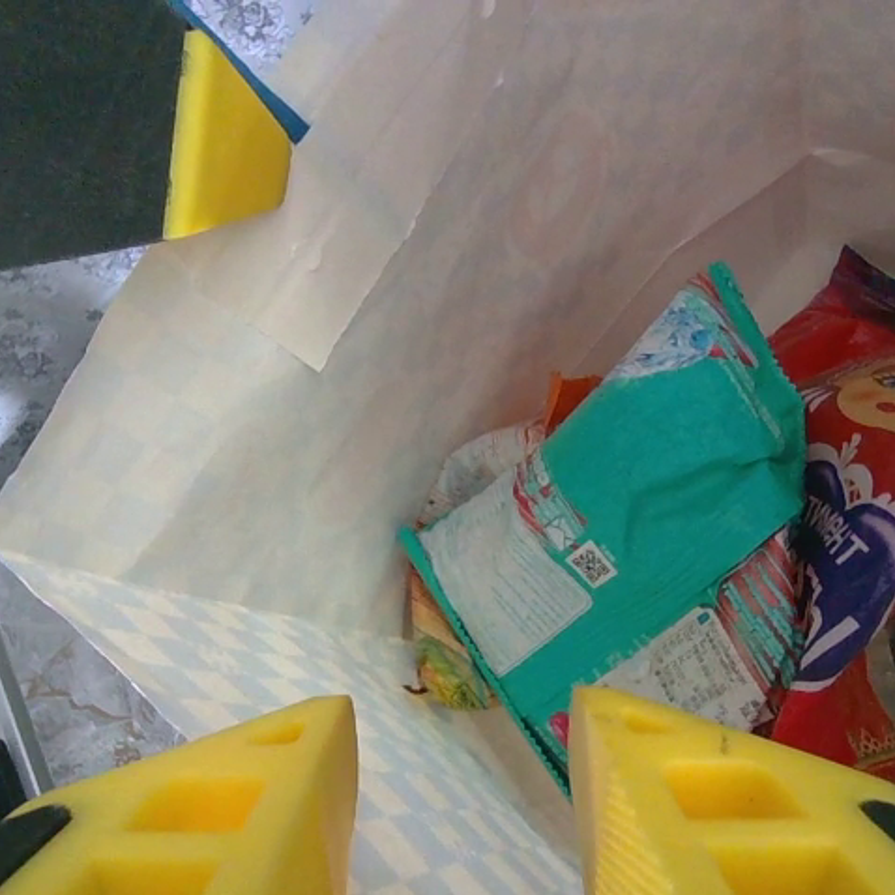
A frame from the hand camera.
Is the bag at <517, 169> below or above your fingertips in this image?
above
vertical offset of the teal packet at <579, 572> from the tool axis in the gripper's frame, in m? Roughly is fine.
down 0.05
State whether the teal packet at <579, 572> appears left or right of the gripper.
right
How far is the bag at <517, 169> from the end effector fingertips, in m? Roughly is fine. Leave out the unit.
0.18
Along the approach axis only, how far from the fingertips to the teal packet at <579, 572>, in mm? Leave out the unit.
107
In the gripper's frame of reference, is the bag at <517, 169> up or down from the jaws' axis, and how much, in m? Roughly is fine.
up 0.05
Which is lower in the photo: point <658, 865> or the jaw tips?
point <658, 865>
